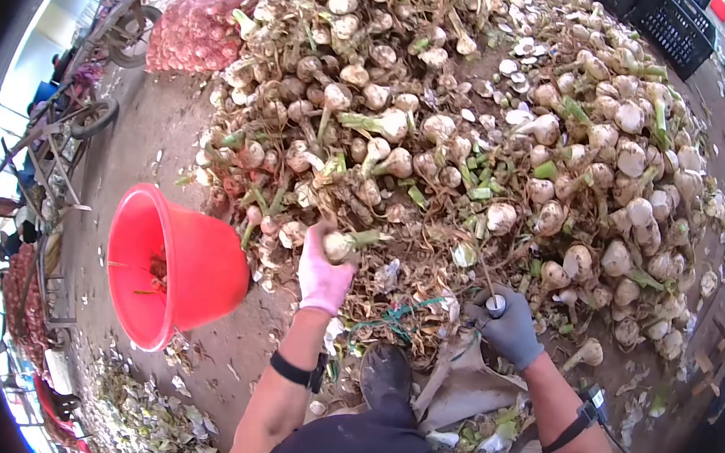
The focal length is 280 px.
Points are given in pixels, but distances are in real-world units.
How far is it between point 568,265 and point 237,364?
0.745 meters

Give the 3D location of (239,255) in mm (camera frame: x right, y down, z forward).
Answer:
(-261, 62, 536)

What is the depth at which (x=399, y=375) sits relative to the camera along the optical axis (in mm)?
441

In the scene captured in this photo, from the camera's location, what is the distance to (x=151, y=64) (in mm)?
806

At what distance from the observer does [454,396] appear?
1.357 feet

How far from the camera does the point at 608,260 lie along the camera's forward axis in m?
0.319

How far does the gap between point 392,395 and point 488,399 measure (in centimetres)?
18.0

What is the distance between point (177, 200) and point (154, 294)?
329mm

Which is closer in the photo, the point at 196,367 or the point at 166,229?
the point at 166,229

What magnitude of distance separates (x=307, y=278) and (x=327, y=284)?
0.032 metres

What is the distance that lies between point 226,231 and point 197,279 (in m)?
0.173

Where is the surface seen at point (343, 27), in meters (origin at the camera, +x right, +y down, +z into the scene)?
(-0.042, -0.359, 0.400)

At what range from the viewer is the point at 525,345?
28.1 centimetres

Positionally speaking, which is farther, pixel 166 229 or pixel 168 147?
pixel 168 147

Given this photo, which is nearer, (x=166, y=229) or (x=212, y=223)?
(x=166, y=229)

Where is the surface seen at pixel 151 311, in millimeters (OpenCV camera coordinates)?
(-517, 207, 495)

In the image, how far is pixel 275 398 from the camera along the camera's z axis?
28.6 cm

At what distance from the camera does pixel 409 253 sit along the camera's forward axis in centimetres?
49.1

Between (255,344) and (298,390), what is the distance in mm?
323

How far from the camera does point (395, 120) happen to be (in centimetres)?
46.8

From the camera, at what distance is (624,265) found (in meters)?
0.288

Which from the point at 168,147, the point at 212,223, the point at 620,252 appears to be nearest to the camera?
the point at 620,252

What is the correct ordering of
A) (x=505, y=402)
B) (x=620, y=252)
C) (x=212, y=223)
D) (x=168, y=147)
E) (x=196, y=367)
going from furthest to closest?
(x=168, y=147) > (x=196, y=367) > (x=212, y=223) > (x=505, y=402) > (x=620, y=252)
